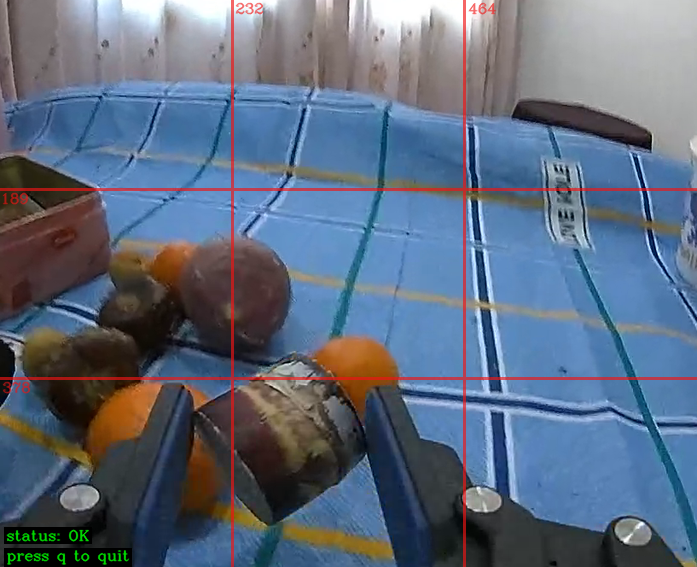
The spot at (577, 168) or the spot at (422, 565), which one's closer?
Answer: spot at (422, 565)
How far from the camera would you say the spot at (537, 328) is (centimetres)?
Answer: 26.3
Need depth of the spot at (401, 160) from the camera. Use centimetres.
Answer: 42.9
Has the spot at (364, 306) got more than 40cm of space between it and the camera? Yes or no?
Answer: no
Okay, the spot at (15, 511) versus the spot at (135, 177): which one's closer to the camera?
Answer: spot at (15, 511)
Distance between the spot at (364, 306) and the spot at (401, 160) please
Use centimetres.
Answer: 19.5
